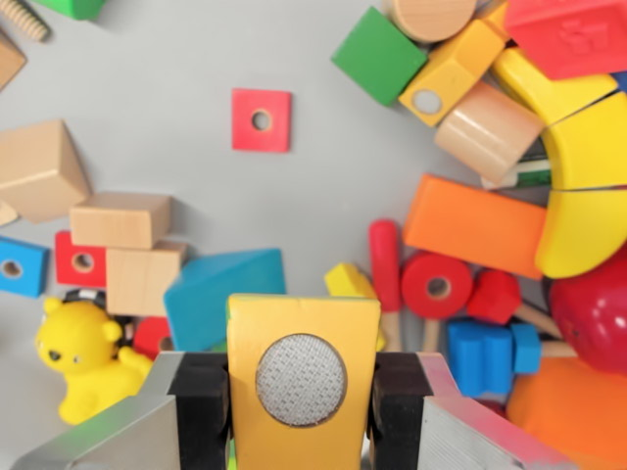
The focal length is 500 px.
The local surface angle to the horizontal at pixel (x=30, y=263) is 0 deg.
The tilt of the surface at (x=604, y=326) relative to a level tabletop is 36 deg.
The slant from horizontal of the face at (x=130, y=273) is 1 deg.
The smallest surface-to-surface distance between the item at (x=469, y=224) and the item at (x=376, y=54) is 5 centimeters.
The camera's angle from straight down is 16 deg.
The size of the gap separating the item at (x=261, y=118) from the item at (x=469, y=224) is 8 centimeters.
